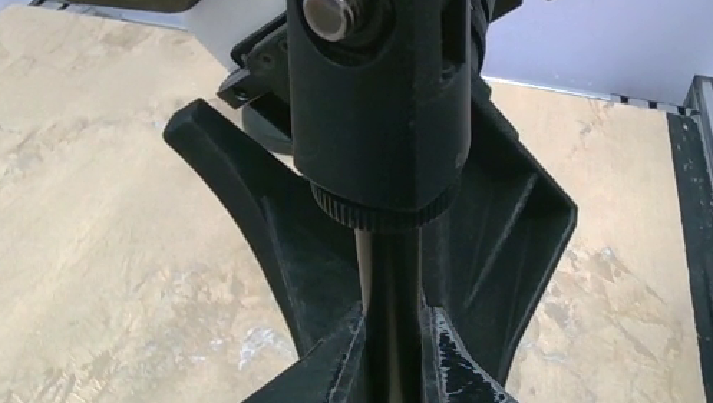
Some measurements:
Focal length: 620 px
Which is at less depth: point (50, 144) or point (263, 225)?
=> Point (263, 225) sits closer.
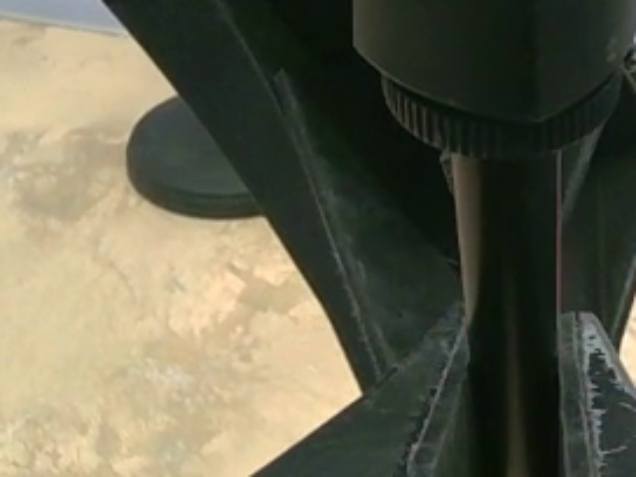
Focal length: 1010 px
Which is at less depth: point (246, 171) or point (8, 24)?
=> Point (246, 171) sits closer.
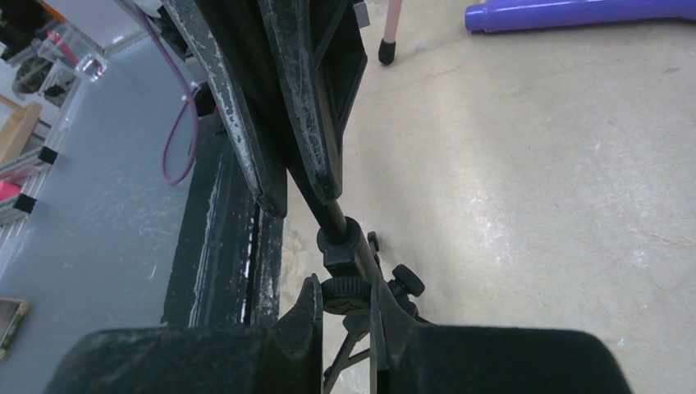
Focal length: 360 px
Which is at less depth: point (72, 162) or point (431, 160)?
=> Point (431, 160) sits closer.
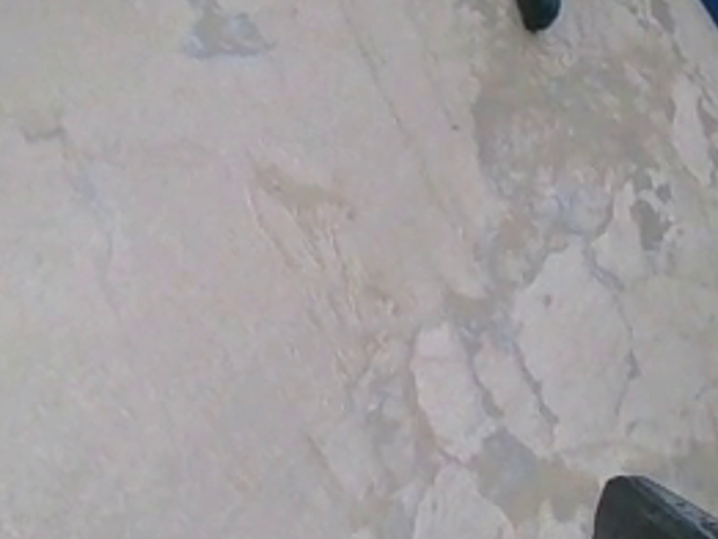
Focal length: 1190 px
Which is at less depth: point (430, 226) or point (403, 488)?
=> Point (403, 488) sits closer.
